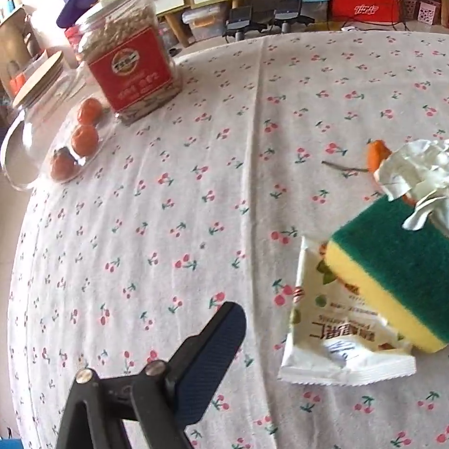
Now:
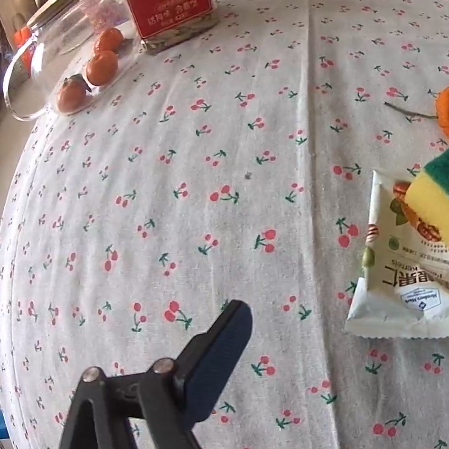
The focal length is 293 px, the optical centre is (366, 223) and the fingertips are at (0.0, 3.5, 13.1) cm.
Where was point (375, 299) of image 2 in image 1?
[300, 352]
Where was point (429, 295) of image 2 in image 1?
[349, 347]
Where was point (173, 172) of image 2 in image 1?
[147, 242]
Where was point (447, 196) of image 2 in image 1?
[352, 262]
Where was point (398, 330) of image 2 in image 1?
[322, 377]
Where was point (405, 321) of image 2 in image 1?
[329, 370]
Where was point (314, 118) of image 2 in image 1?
[256, 187]
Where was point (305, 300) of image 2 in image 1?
[248, 350]
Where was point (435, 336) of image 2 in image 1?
[356, 383]
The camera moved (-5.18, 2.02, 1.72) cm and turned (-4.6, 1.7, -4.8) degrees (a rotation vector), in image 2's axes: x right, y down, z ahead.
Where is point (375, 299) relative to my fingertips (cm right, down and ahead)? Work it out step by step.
In image 1: (300, 352)
Lens distortion: too large to triangulate
Estimated depth ≈ 13.9 cm
Right of the camera = (x − centre x) × depth ÷ focal length = (375 − 366) × 13.9 ÷ 293 = 0.4 cm
Down from the camera = (y − centre y) × depth ÷ focal length = (299 − 223) × 13.9 ÷ 293 = 3.6 cm
Offset = (right, down, depth) − fingertips = (0.4, 3.6, 13.9) − (0.0, 3.5, 13.1) = (0.4, 0.1, 0.8) cm
Between the fingers? maybe
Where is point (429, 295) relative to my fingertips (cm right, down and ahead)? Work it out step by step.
In image 1: (349, 347)
Lens distortion: small
Without the rotation = (349, 347) rotated by (4.6, -1.7, 4.8) degrees = (332, 318)
Shift in x = 332 − 429 = -97 px
Pixels from centre = 332 − 366 = -34 px
Depth = (focal length × move right − pixels from centre × move ahead) ÷ shift = (293 × (-5.18) − (-34) × 1.72) ÷ (-97) = (-1517.74 − (-58.48)) ÷ (-97) = -1459.26 ÷ (-97) = 15.0 cm
Right of the camera ≈ 3.4 cm
Down from the camera ≈ 3.9 cm
Offset = (right, down, depth) − fingertips = (3.4, 3.9, 15.0) − (0.0, 3.5, 13.1) = (3.4, 0.4, 1.9) cm
Between the fingers? no
